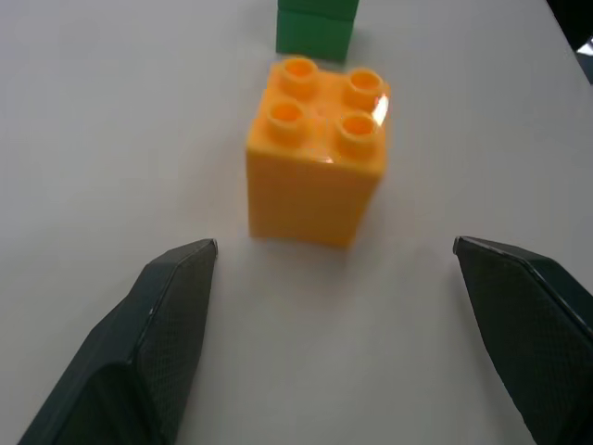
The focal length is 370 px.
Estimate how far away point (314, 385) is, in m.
0.087
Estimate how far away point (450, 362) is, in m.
0.089
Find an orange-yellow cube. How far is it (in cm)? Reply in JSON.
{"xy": [317, 163], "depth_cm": 7.9}
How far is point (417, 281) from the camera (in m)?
0.102
